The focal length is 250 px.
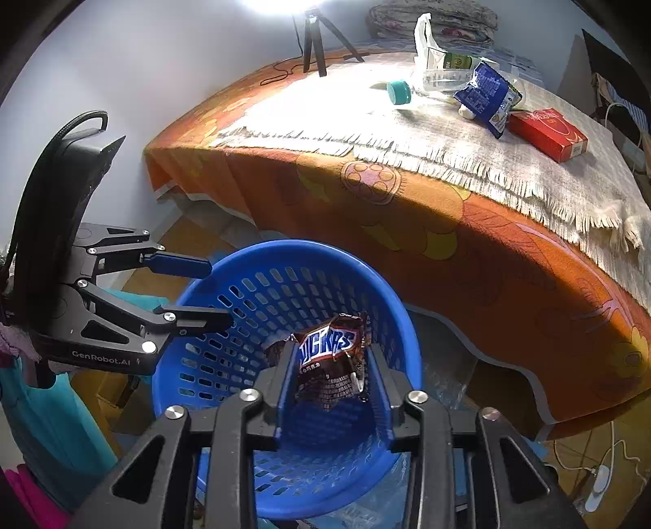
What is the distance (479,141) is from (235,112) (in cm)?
42.9

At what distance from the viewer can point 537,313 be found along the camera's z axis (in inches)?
6.05

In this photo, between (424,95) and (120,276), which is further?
(120,276)

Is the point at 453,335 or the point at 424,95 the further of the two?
the point at 453,335

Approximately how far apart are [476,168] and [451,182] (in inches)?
1.31

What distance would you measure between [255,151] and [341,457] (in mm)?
397

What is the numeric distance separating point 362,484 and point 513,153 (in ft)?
1.015

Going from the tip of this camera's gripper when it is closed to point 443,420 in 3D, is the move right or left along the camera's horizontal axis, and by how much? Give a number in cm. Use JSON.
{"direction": "right", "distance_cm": 3.5}

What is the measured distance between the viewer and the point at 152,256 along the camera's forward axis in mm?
157

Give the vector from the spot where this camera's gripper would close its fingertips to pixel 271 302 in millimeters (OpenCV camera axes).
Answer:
(-73, -10, 189)

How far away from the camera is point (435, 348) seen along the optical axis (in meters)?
0.384

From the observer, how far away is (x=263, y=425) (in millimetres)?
69

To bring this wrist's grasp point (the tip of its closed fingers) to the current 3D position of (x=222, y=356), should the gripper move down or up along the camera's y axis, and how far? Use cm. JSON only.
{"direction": "down", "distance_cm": 6.1}

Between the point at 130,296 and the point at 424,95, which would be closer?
the point at 424,95

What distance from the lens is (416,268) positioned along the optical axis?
239mm

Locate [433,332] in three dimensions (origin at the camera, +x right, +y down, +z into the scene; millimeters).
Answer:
(183, 85, 394)

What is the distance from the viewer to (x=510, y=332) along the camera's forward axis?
0.200m

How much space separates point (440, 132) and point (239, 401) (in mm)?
274

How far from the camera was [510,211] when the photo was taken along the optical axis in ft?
0.492

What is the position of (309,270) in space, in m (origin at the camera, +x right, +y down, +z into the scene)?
(-0.019, -0.013, 0.260)

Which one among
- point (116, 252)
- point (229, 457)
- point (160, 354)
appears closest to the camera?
point (229, 457)

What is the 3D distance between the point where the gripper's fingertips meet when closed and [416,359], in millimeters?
71

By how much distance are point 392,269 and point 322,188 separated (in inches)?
4.58

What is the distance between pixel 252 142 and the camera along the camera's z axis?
27.5 cm

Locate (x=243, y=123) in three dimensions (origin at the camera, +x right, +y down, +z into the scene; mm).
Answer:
(-128, -244, 314)

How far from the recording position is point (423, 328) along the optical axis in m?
0.402

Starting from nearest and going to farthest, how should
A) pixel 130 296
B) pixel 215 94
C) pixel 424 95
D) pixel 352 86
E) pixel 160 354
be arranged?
1. pixel 160 354
2. pixel 424 95
3. pixel 352 86
4. pixel 130 296
5. pixel 215 94
